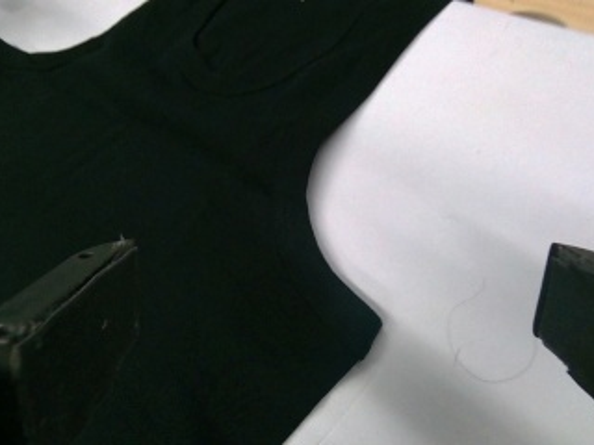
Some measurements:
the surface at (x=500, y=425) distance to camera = 0.135 meters
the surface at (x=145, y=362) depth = 0.168 meters
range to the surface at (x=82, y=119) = 0.256 meters
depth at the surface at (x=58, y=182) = 0.232 meters
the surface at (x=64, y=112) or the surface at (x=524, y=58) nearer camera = The surface at (x=524, y=58)
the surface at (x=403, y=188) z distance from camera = 0.188 meters
